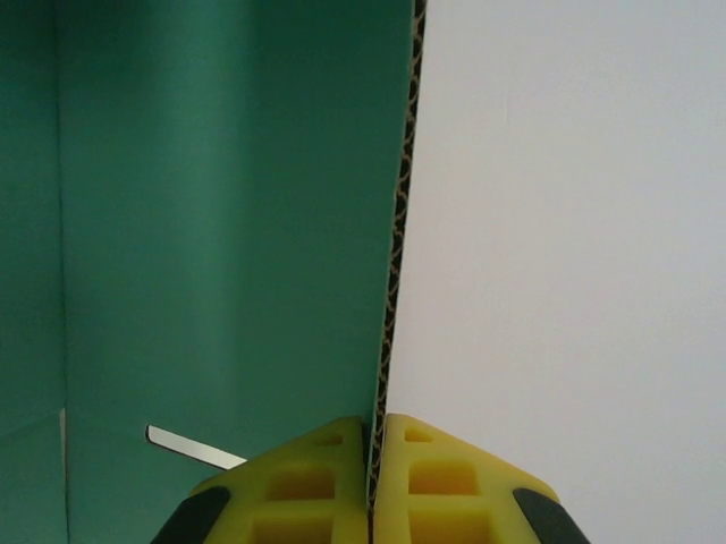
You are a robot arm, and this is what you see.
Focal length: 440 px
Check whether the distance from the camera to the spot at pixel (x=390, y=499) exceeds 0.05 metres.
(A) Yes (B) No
(A) Yes
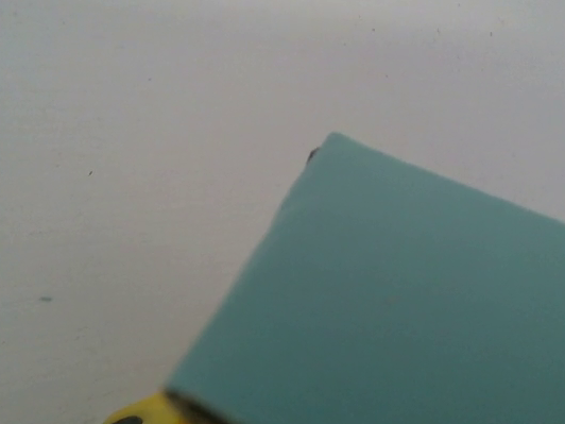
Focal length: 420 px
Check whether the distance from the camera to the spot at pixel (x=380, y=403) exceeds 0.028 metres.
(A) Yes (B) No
(A) Yes
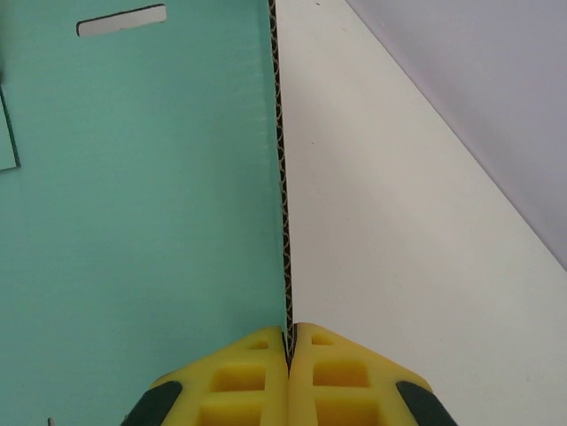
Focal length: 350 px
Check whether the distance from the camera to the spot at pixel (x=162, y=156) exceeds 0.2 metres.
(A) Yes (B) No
(B) No
